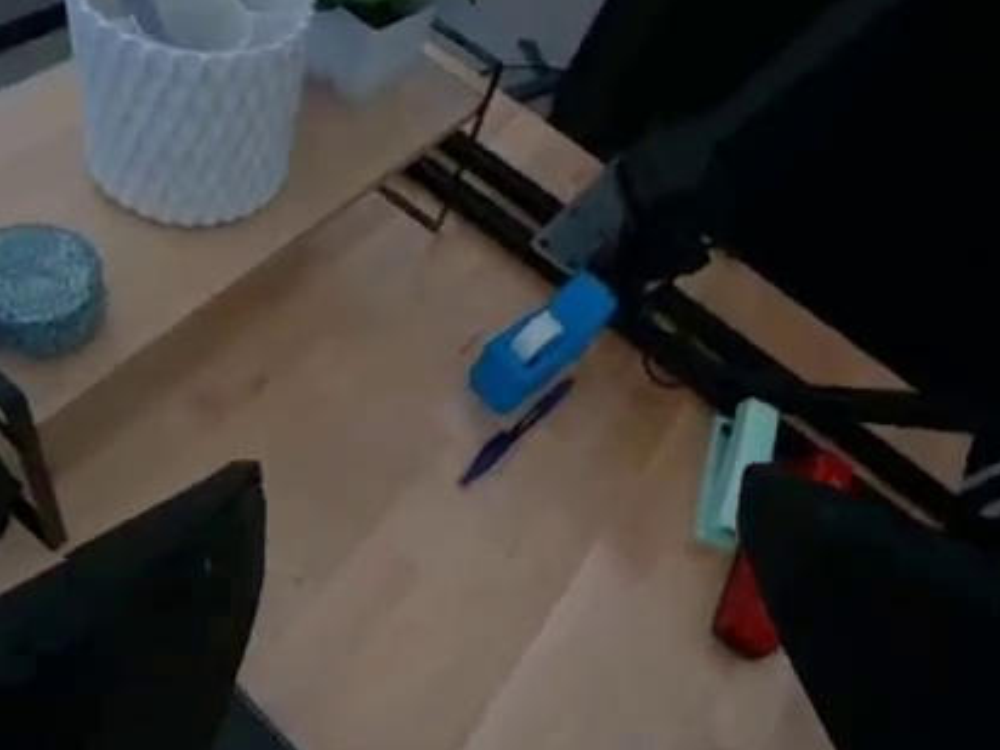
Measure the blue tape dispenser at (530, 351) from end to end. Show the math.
Physical size: about 13.4 cm
Opposite edges: (479, 394), (606, 288)
Size in pixels = sqrt((606 - 479)^2 + (394 - 288)^2) = 165 px
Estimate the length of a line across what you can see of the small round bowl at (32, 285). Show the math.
Physical size: about 6.4 cm
Opposite edges: (33, 224), (33, 358)
Size in pixels = 358 - 224 = 134 px
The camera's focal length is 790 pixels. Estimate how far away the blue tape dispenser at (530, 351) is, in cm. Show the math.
Depth = focal length * physical size / size in pixels = 790 * 13.4 / 165 = 64.2 cm
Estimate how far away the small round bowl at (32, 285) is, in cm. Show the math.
Depth = focal length * physical size / size in pixels = 790 * 6.4 / 134 = 37.7 cm
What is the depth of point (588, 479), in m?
0.611
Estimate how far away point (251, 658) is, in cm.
47.8
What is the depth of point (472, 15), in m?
2.232
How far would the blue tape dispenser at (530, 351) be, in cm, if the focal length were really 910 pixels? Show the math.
Depth = focal length * physical size / size in pixels = 910 * 13.4 / 165 = 73.9 cm
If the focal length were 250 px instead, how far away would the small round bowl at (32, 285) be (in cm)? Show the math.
Depth = focal length * physical size / size in pixels = 250 * 6.4 / 134 = 11.9 cm
